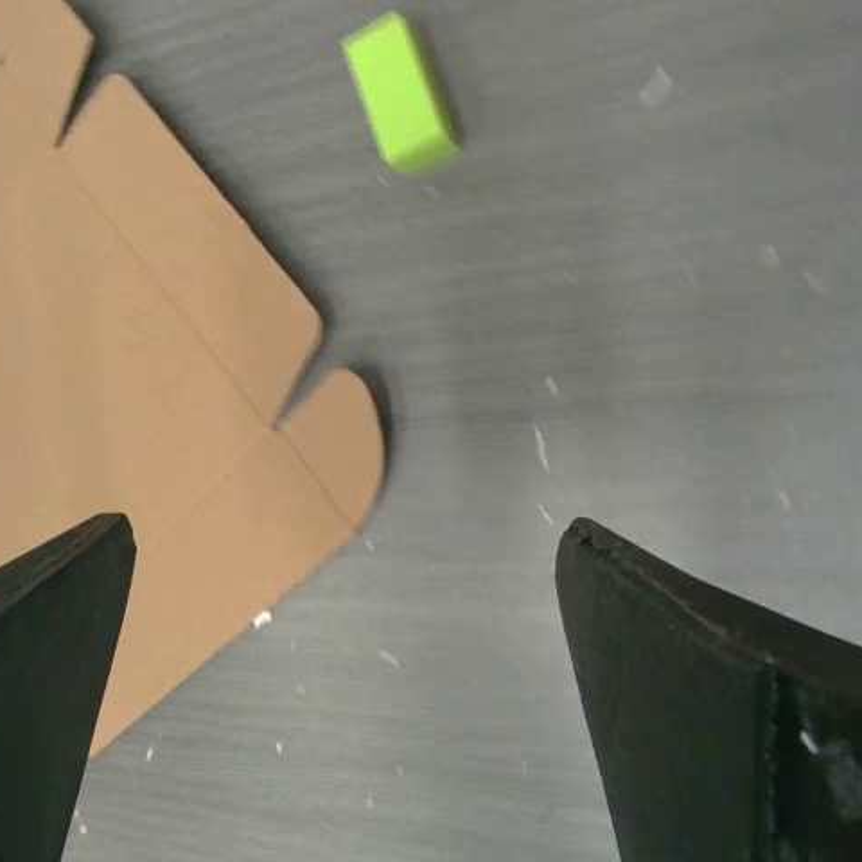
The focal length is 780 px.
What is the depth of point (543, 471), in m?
0.304
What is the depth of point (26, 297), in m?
0.399
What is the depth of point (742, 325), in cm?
27.1
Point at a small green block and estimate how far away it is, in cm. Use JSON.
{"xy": [412, 135], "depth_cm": 28.6}
